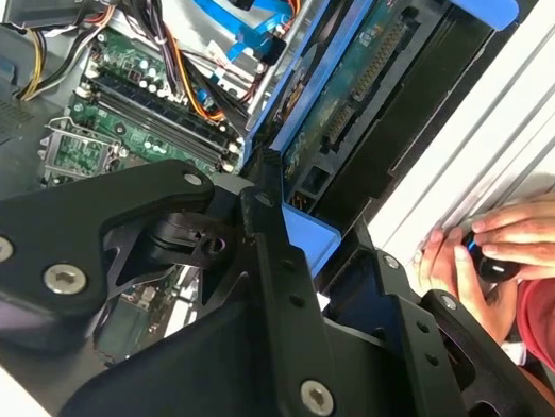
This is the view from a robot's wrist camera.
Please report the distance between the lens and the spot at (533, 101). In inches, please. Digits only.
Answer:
16.3
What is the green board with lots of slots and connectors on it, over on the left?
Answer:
It is a computer motherboard.
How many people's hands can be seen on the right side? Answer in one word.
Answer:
Two
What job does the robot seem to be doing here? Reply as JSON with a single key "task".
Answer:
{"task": "handling a part inside an open computer case"}
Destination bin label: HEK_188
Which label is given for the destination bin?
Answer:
The destination bin label is HEK_188.
